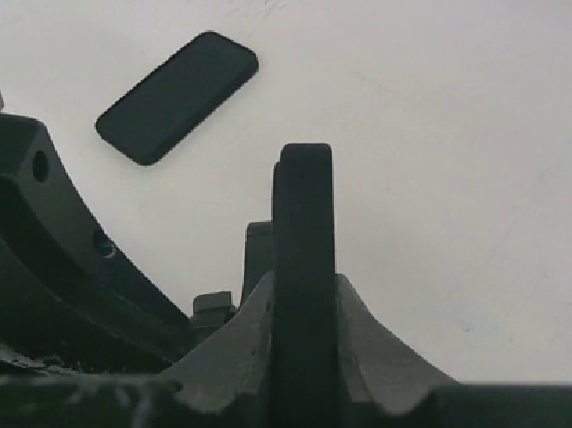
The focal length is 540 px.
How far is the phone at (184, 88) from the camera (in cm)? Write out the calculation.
Real size ≈ 15.1 cm
Opposite edges: (116, 149), (235, 43)
Apparent size = √((235 - 116)² + (149 - 43)²) = 159 px
Distance = focal length × real size / apparent size = 540 × 15.1 / 159 = 51.3 cm
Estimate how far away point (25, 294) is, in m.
0.13
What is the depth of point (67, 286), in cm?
14.8
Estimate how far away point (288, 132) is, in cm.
46.2
